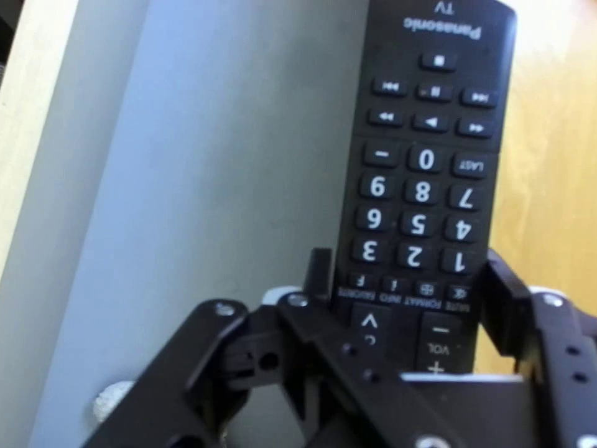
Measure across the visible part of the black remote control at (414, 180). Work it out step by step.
True span ≈ 4.9 cm
Edges: (348, 172), (493, 190)
Span in the image = √((493 − 348)² + (190 − 172)²) = 146 px
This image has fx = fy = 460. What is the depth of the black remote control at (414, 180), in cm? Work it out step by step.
Depth = focal length × true span / span in the image = 460 × 4.9 / 146 = 15.4 cm
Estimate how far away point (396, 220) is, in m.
0.154
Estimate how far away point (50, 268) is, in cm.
34.2
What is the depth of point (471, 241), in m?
0.152
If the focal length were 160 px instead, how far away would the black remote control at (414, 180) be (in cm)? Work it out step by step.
Depth = focal length × true span / span in the image = 160 × 4.9 / 146 = 5.4 cm
